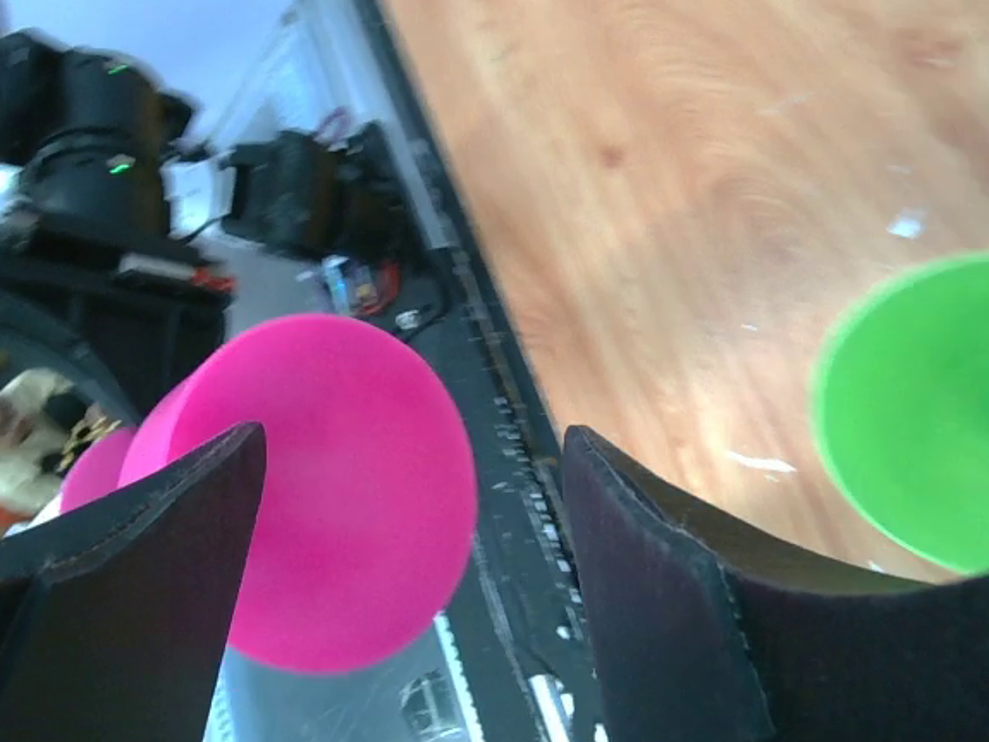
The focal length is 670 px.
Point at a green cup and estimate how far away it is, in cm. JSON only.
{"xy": [905, 371], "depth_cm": 22.0}
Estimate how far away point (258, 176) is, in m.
0.46
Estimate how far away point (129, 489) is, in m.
0.10
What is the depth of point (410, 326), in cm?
54.3
